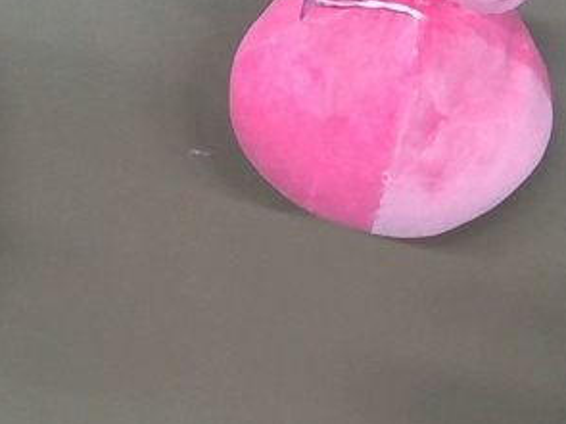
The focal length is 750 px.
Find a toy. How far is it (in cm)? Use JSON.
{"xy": [392, 91], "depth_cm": 37.4}
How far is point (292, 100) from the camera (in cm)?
40.2
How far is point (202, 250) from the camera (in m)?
0.543
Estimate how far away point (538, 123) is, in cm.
41.6
